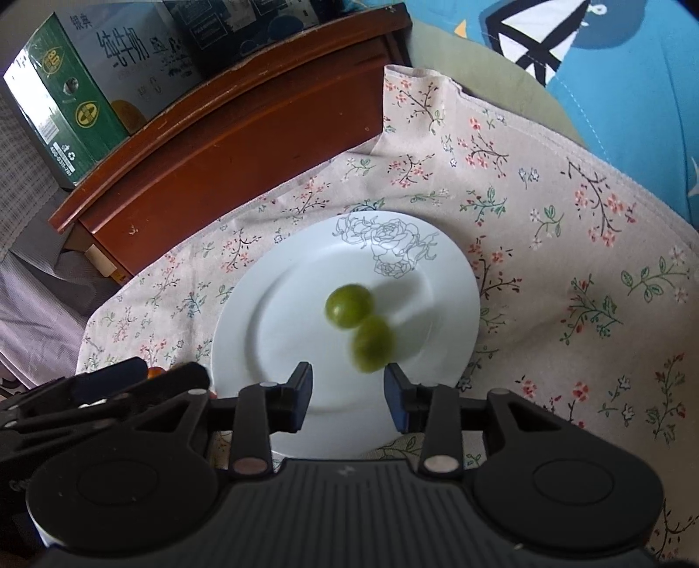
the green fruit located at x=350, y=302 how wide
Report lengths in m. 0.032 m
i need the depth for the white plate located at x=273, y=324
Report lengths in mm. 255 mm
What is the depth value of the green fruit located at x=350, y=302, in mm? 211 mm
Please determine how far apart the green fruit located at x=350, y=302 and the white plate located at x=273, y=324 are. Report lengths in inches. 3.0 in
